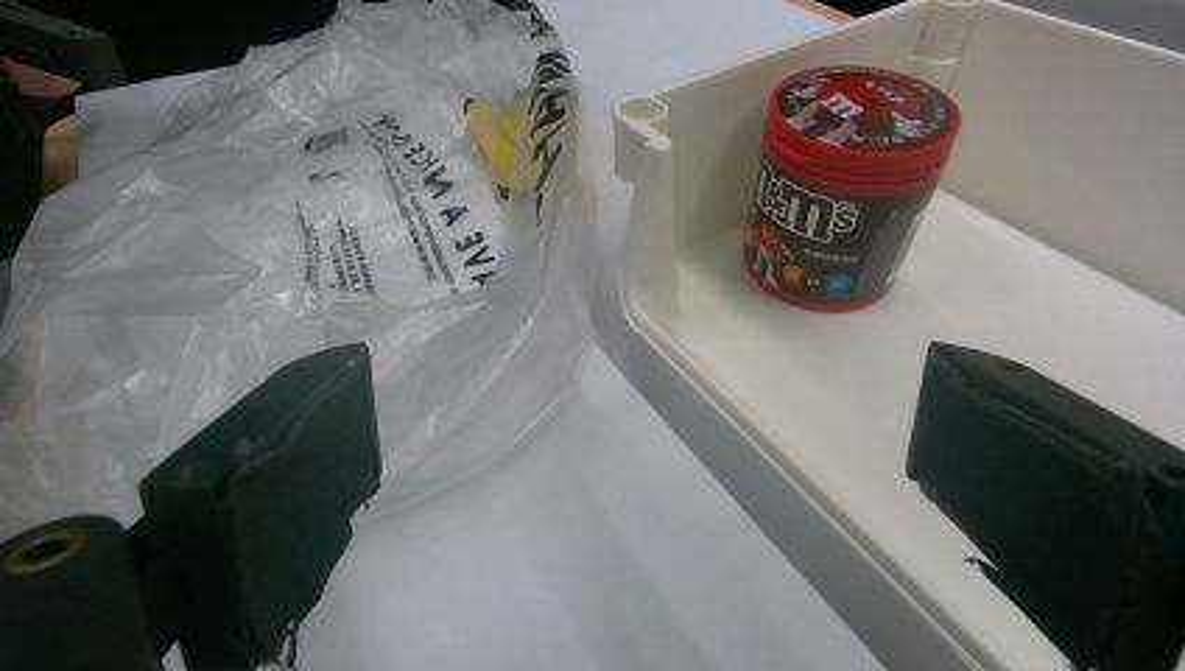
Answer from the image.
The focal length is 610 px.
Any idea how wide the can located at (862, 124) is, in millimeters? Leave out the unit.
58

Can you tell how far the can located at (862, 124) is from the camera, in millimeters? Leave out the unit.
201

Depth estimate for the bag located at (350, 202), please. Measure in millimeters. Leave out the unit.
304

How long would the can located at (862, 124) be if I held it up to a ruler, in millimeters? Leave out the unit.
91

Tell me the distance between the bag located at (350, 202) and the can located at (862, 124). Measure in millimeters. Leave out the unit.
235

